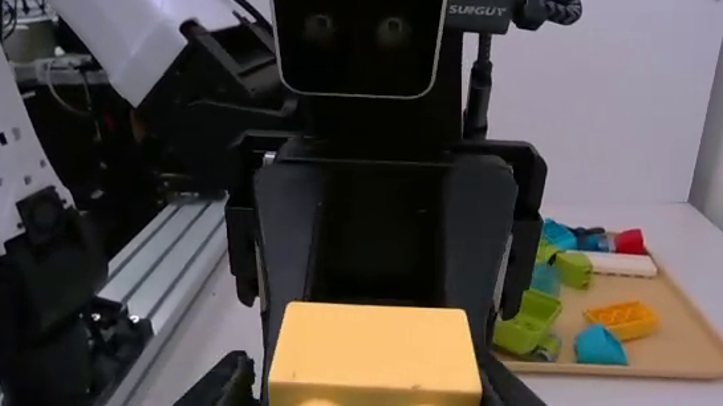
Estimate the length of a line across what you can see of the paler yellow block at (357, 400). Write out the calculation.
Actual size: about 3.0 cm
Opposite edges: (269, 400), (479, 400)
Apparent size = 479 - 269 = 210 px
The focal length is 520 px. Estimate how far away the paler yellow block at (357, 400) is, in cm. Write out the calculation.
Distance = focal length * actual size / apparent size = 520 * 3.0 / 210 = 7.4 cm
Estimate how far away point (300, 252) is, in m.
0.12
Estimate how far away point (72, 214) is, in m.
0.36
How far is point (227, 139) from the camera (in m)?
0.23
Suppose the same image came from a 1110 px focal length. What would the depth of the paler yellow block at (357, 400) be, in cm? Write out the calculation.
Distance = focal length * actual size / apparent size = 1110 * 3.0 / 210 = 15.9 cm
